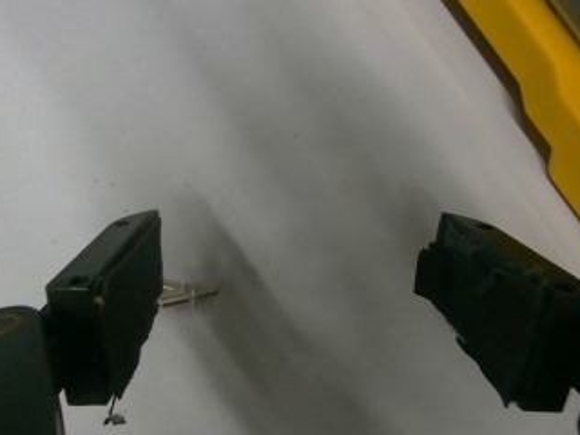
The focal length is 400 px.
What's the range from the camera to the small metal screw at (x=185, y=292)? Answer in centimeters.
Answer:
12.3 centimeters
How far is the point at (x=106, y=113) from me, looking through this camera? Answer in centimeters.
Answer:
12.6 centimeters
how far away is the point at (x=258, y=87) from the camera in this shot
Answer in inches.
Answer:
5.3 inches
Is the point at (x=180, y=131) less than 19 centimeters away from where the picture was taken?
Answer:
yes
